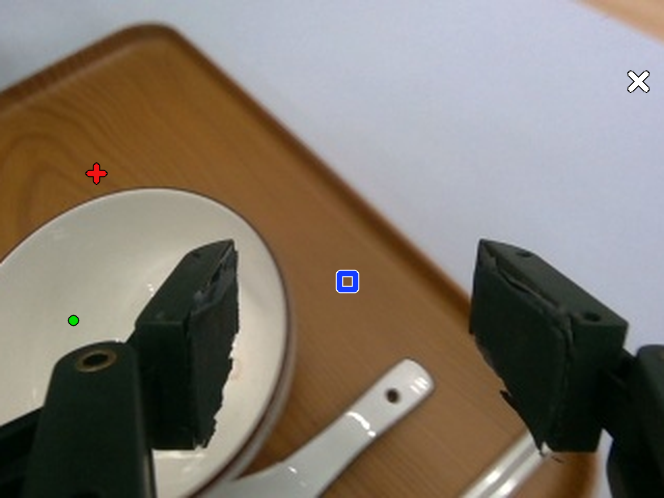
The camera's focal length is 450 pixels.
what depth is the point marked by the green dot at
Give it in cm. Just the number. 17.0
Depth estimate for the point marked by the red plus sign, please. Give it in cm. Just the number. 26.2
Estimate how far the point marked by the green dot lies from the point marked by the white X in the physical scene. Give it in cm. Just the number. 32.8
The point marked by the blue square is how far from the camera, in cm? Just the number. 22.0
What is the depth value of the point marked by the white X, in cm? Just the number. 27.5
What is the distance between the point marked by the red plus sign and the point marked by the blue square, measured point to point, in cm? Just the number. 16.5
